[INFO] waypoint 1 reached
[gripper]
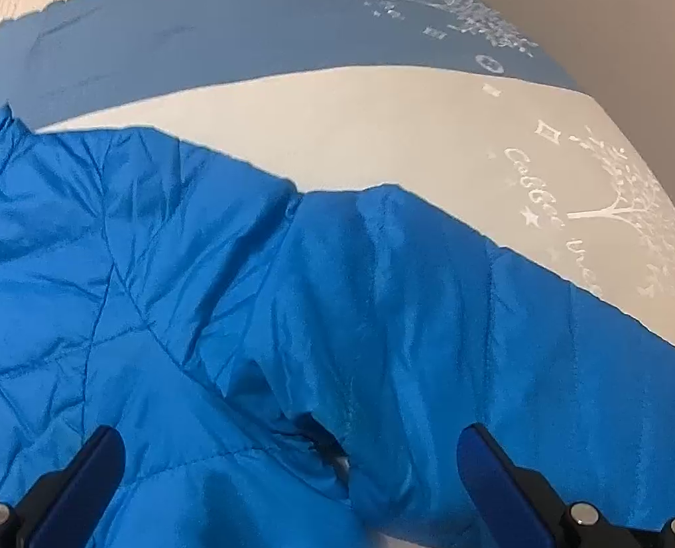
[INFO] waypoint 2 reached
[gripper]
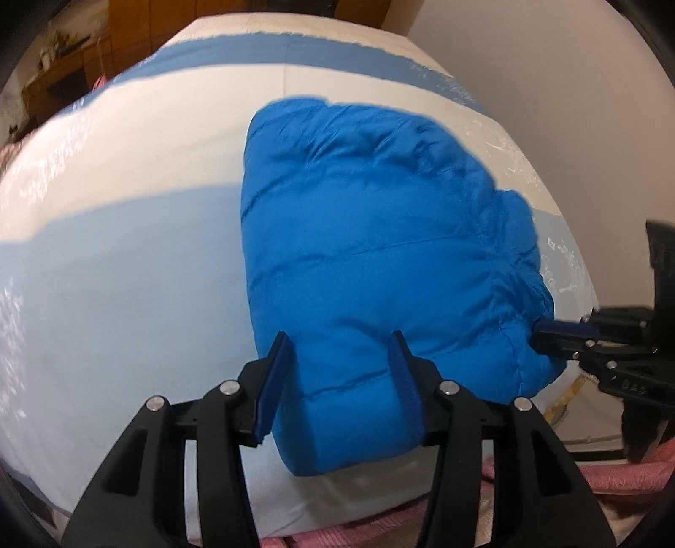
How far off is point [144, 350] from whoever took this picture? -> In camera coordinates, point [144, 350] has a depth of 5.6 inches.
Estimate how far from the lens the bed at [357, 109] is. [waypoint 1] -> The bed at [357, 109] has a depth from the camera of 9.5 inches.
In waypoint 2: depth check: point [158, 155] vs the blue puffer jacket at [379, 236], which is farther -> Of the pair point [158, 155] and the blue puffer jacket at [379, 236], the one farther out is point [158, 155].
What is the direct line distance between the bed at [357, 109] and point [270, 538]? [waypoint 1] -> The real-world distance between the bed at [357, 109] and point [270, 538] is approximately 9.2 inches.
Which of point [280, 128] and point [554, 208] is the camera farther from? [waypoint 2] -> Seen from the camera, of point [280, 128] and point [554, 208] the further one is point [554, 208].
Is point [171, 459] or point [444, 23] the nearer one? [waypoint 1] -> The nearer to the camera, of point [171, 459] and point [444, 23], is point [171, 459].
